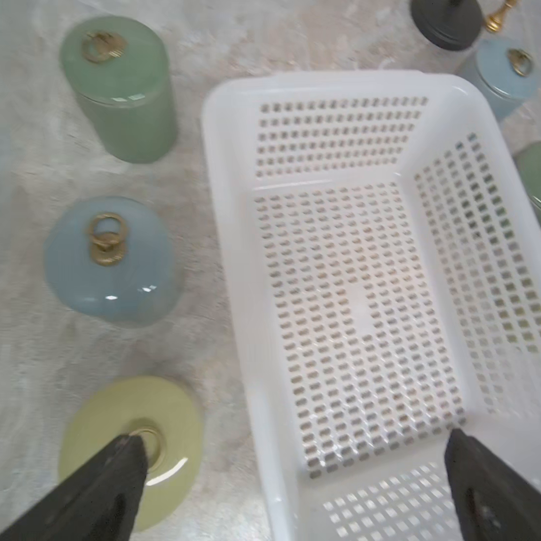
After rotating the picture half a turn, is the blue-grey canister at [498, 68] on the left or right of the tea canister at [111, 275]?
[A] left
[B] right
[A]
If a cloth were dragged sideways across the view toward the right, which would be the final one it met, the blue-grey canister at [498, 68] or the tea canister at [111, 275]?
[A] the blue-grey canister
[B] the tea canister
[A]
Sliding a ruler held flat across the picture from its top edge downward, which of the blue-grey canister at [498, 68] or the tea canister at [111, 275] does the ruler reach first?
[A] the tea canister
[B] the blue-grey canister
[B]
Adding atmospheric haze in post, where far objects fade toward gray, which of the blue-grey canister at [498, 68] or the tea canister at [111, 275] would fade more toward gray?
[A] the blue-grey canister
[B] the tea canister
[A]
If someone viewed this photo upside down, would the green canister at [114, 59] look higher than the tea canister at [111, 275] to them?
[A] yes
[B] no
[B]
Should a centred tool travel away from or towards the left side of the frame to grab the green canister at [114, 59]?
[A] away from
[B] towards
[B]
